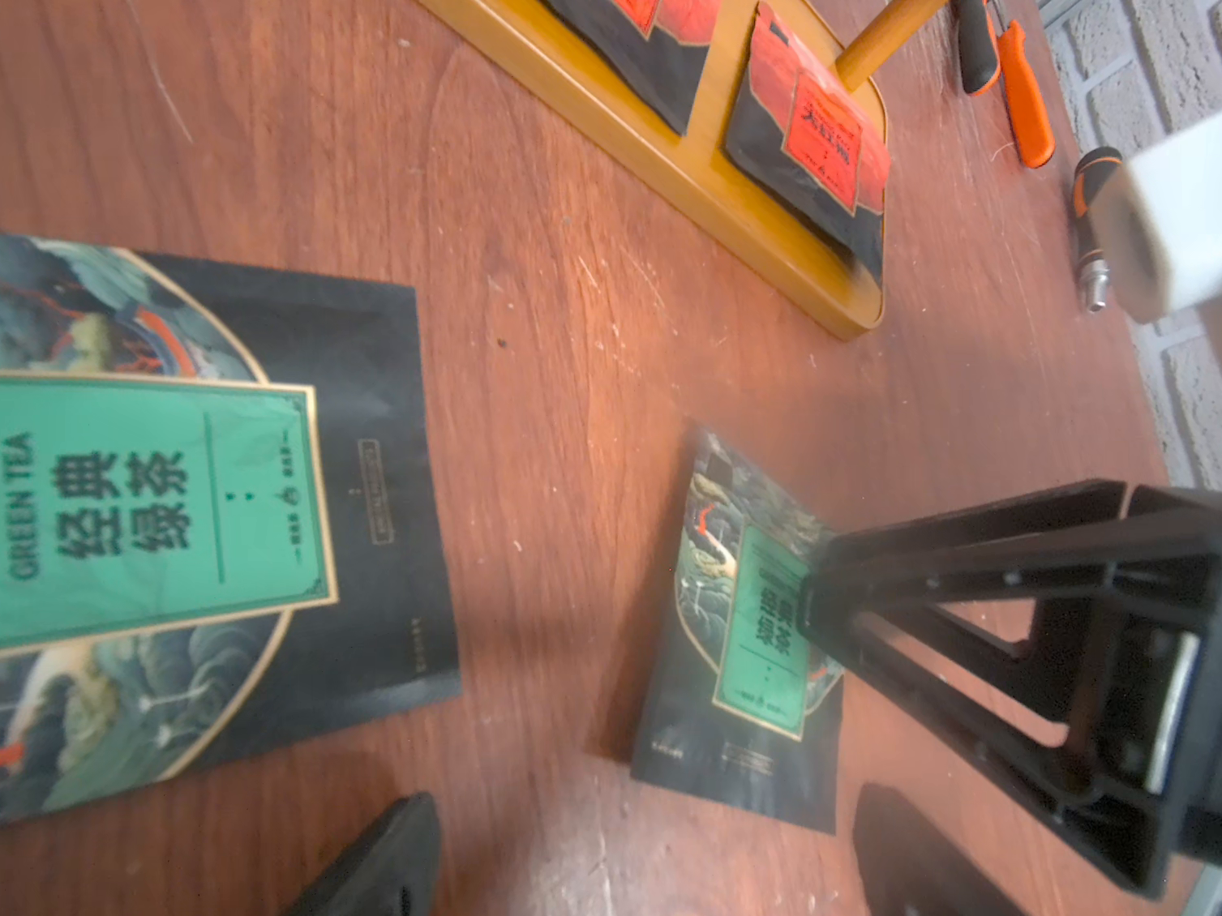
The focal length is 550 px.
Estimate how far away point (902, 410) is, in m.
0.234
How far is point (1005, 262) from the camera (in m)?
0.345
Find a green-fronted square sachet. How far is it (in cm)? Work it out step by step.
Pixel: (108, 504)
Edge pixels: (110, 377), (110, 633)
Apparent size = 633 − 377 = 256 px
Actual size ≈ 3.7 cm
Depth = focal length × actual size / apparent size = 550 × 3.7 / 256 = 7.9 cm
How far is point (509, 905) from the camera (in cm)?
10.7
